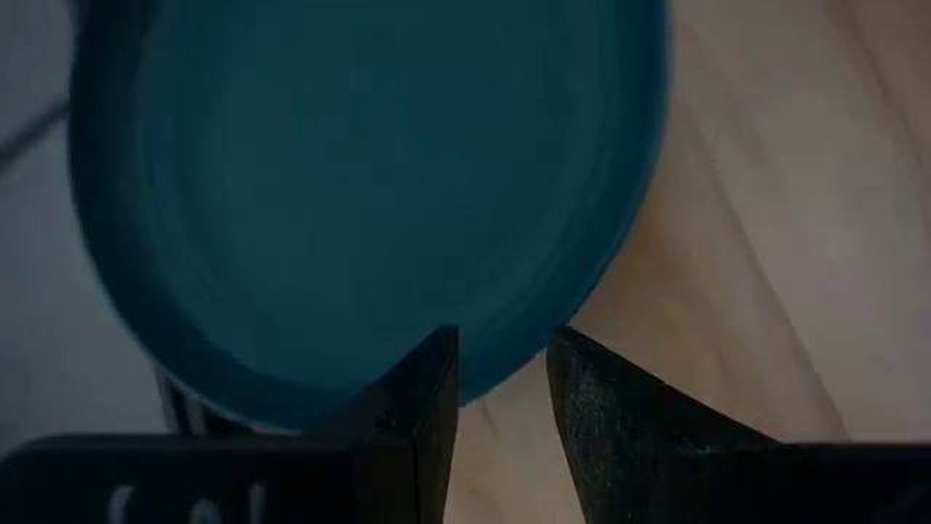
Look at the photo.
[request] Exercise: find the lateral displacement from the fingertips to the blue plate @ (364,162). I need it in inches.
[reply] Maybe 1.7 inches left.
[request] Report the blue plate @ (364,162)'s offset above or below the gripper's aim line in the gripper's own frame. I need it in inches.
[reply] You need 1.4 inches up.
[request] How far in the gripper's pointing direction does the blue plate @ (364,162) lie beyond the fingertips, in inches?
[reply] Looks like 2.1 inches.
